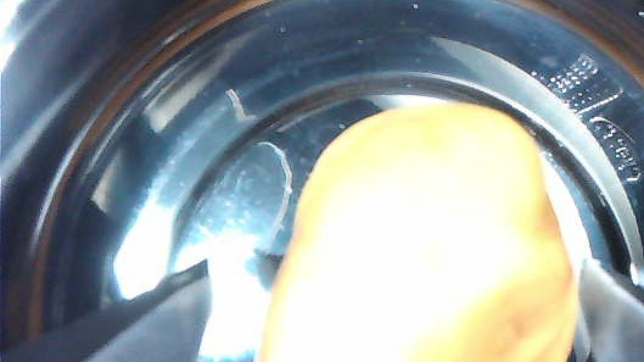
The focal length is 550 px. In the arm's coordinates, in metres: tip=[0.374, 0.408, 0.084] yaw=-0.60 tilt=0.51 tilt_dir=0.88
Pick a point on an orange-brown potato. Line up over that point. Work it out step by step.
Orange-brown potato: at (420, 278)
Spot straight below the gripper: (398, 271)
Offset right in the image ≈ 0.001 m
Offset up in the image ≈ 0.001 m
Image right, in the arm's axes = (cos(yaw), sin(yaw)) = (cos(-0.60), sin(-0.60)) = (0.825, -0.565)
Image up, in the arm's axes = (-sin(yaw), cos(yaw)) = (0.565, 0.825)
Move = offset right * image right + offset up * image up = 0.001 * (0.825, -0.565) + 0.001 * (0.565, 0.825) = (0.001, 0.000) m
New position = tip + move = (0.374, 0.408) + (0.001, 0.000) = (0.375, 0.408) m
Distance to move = sqrt(0.001^2 + 0.000^2) = 0.001 m
Already lined up (within 0.02 m)? 0.001 < 0.02, so yes
